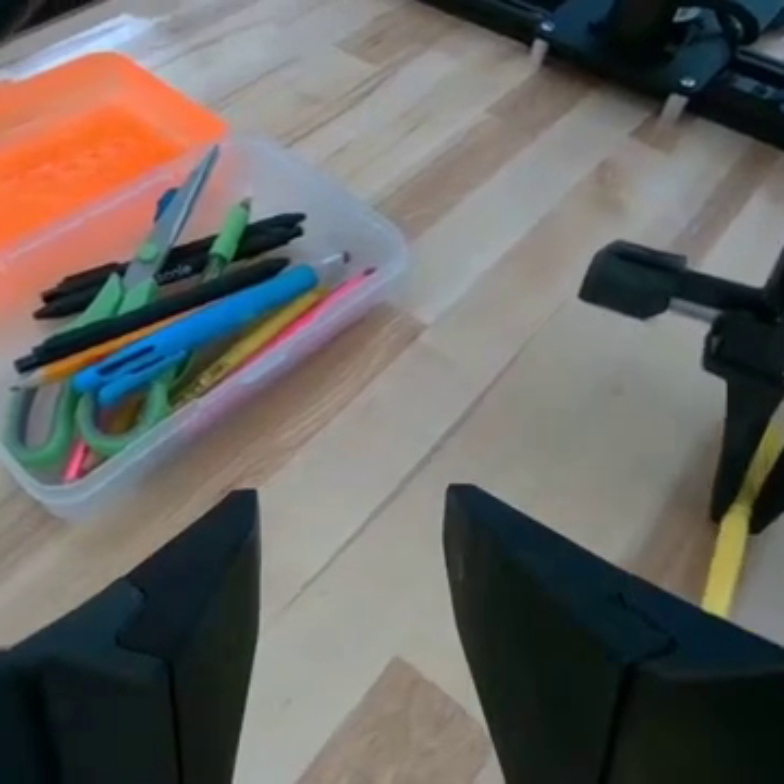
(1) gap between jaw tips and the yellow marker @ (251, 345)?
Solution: 23.5 centimetres
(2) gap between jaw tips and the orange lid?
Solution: 41.5 centimetres
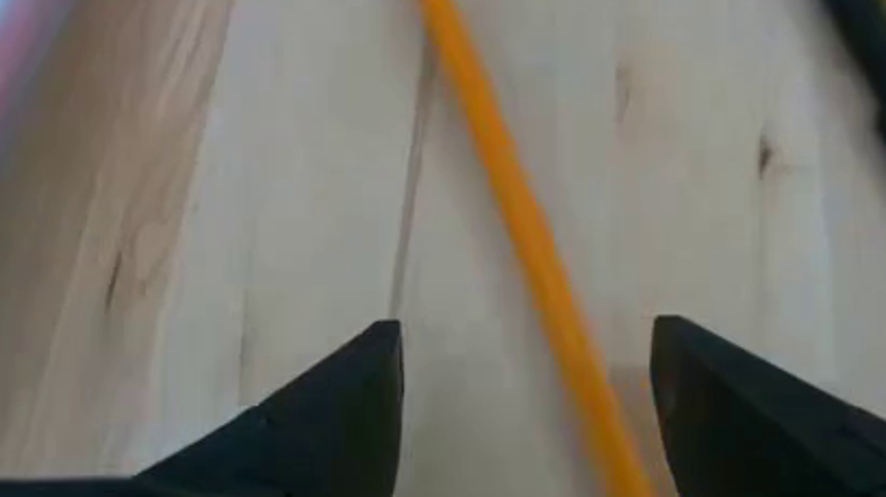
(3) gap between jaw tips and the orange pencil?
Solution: 2.9 centimetres
